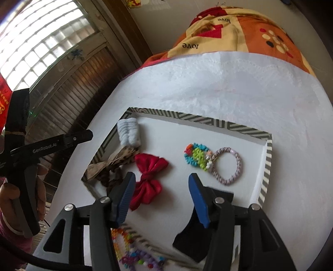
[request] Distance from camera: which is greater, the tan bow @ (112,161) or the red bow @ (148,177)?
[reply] the tan bow
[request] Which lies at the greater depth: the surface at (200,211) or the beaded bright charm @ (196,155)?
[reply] the beaded bright charm @ (196,155)
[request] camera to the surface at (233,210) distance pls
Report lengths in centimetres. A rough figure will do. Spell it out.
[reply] six centimetres
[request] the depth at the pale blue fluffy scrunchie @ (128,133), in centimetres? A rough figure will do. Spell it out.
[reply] twenty-seven centimetres
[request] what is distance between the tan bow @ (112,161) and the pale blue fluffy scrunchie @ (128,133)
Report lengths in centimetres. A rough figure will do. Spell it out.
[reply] seven centimetres
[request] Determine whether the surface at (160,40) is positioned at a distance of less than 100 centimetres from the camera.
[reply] yes
